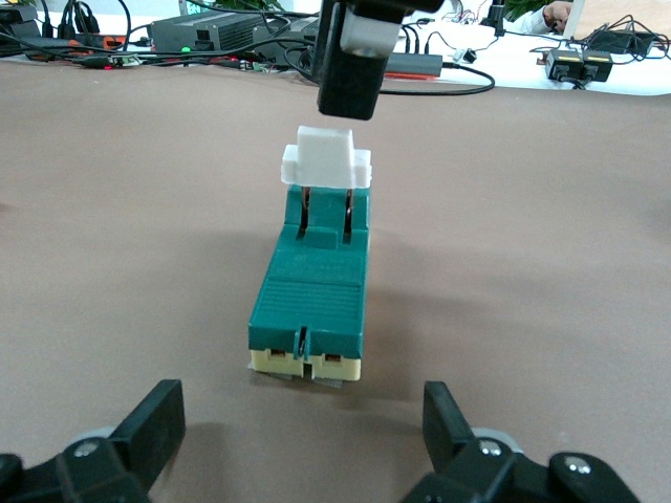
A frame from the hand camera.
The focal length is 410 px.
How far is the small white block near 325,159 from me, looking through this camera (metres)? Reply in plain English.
About 0.184 m.
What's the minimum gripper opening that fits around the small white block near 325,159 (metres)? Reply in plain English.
It's about 0.026 m across.
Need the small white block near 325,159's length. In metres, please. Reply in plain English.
0.040 m end to end.
